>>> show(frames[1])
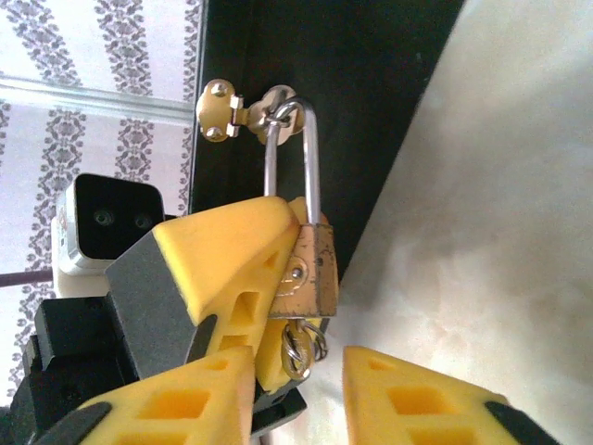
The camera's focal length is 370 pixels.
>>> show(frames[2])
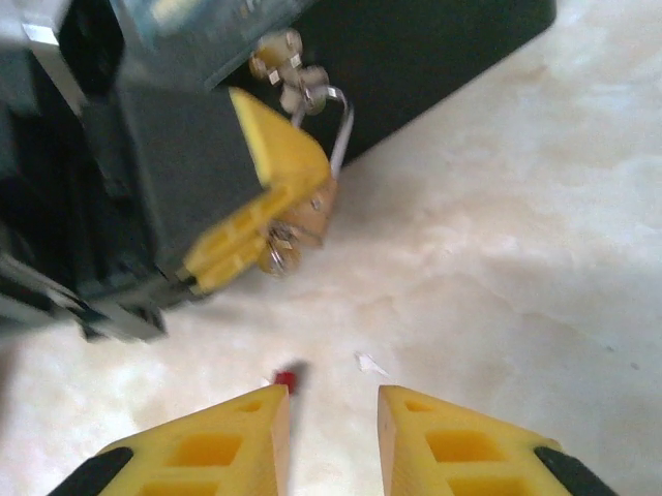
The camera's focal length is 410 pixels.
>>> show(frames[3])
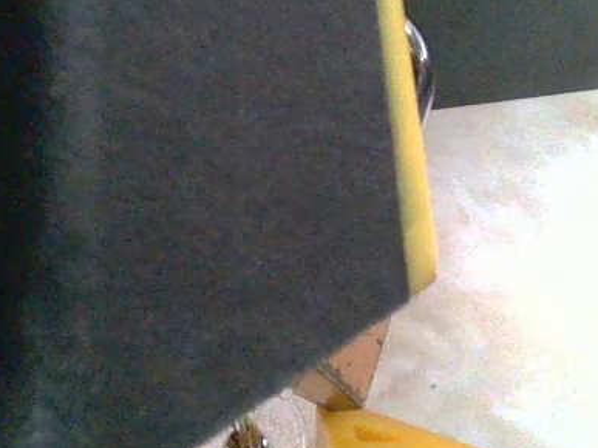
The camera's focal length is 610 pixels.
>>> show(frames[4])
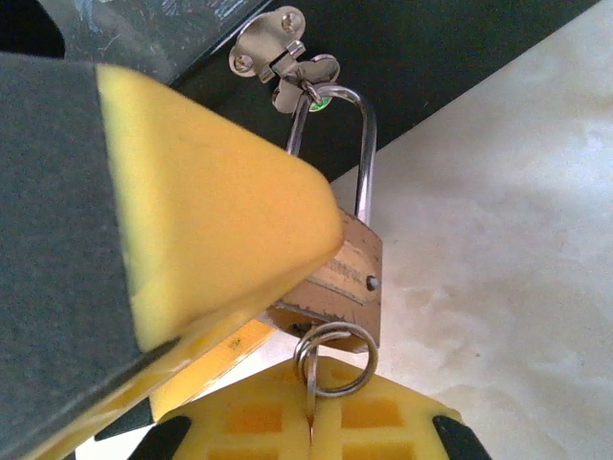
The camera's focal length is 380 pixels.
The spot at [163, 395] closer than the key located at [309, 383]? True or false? false
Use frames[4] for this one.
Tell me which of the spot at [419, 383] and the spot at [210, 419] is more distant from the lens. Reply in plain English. Of the spot at [419, 383] and the spot at [210, 419], the more remote from the camera is the spot at [419, 383].
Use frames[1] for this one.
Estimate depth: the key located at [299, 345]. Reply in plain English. The key located at [299, 345] sits 11.5 centimeters from the camera.
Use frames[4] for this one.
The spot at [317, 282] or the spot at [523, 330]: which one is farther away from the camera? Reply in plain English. Comparing how far the spot at [317, 282] and the spot at [523, 330] are from the camera, the farther is the spot at [523, 330].
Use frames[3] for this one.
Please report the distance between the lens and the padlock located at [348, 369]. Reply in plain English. From where the picture was taken, the padlock located at [348, 369] is about 7.9 centimeters away.
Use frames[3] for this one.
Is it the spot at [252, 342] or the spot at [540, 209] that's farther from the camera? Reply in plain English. Of the spot at [252, 342] and the spot at [540, 209], the more remote from the camera is the spot at [540, 209].
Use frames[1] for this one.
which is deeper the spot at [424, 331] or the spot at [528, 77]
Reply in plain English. Of the spot at [424, 331] and the spot at [528, 77], the one farther from the camera is the spot at [424, 331].
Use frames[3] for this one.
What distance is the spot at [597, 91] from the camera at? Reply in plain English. From the look of it, the spot at [597, 91] is 18.1 centimeters from the camera.
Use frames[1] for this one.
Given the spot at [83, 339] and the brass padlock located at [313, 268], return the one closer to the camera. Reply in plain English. The nearer to the camera, of the spot at [83, 339] and the brass padlock located at [313, 268], is the brass padlock located at [313, 268].
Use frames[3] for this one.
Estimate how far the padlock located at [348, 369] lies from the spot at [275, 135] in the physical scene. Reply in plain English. The vector from the spot at [275, 135] to the padlock located at [348, 369] has a length of 4.3 centimeters.
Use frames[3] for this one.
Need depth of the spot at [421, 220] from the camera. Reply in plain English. The distance from the camera to the spot at [421, 220] is 5.8 centimeters.
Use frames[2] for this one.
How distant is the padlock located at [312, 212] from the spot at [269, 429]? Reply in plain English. The padlock located at [312, 212] lies at a distance from the spot at [269, 429] of about 8.4 centimeters.
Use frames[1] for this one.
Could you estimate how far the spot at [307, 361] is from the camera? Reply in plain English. Along the camera's viewing axis, the spot at [307, 361] is 11.5 centimeters out.
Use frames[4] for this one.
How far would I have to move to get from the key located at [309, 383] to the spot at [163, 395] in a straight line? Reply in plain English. A string stretched from the key located at [309, 383] to the spot at [163, 395] would measure 5.4 centimeters.
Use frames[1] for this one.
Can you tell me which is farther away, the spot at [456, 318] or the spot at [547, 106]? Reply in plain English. As for the spot at [456, 318] and the spot at [547, 106], the farther away is the spot at [456, 318].
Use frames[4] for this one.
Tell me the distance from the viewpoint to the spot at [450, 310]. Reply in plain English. The spot at [450, 310] lies at roughly 13.2 centimeters from the camera.
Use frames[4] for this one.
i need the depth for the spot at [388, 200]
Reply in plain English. The distance between the lens and the spot at [388, 200] is 15.4 centimeters.
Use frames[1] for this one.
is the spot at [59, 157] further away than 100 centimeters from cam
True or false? false
